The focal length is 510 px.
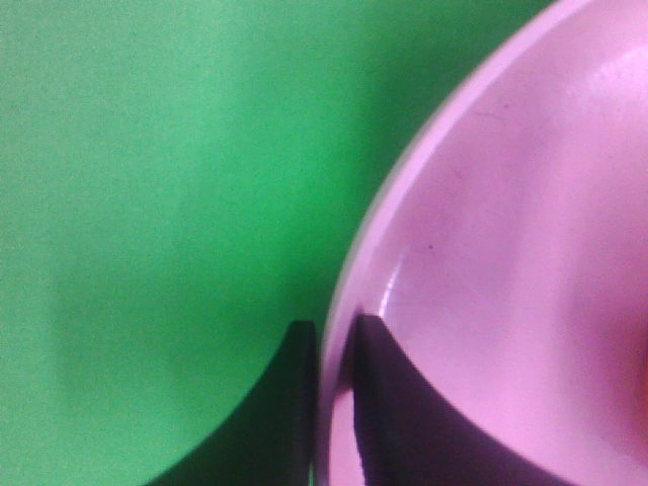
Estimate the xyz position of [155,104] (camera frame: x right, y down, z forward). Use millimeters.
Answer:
(-38, -27, 113)

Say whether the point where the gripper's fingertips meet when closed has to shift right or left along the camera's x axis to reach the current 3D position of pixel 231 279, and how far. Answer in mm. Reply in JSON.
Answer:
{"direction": "left", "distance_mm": 23}

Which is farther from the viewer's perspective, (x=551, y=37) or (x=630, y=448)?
(x=630, y=448)

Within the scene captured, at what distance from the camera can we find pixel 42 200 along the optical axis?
4.46 inches

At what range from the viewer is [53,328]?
0.390ft

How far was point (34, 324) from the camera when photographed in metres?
0.12

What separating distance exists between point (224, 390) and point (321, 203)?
0.171 feet

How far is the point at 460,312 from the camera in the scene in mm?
126

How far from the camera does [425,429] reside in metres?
0.07

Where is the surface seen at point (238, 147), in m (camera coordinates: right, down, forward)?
(-0.020, -0.018, 0.117)

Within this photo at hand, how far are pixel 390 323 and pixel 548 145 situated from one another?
2.23 inches

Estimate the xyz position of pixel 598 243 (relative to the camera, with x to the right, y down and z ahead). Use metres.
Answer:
(0.069, 0.005, 0.129)

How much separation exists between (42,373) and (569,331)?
131 millimetres

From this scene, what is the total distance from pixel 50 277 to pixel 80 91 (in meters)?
0.04

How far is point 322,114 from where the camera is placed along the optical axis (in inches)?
4.64

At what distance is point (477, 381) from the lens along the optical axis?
0.13 metres

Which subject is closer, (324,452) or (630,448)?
(324,452)

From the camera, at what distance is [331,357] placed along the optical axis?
10.9 centimetres

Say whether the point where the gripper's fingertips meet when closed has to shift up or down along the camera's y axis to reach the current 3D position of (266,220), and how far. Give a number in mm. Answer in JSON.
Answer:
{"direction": "up", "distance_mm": 32}

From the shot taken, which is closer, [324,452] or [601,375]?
[324,452]

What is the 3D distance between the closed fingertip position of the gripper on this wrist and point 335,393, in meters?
0.01

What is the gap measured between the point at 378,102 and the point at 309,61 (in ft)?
0.06

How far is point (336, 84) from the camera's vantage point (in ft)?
0.38

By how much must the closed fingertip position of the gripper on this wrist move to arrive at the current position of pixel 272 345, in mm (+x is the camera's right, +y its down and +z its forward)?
(-13, -1, 6)

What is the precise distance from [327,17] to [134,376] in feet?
0.32
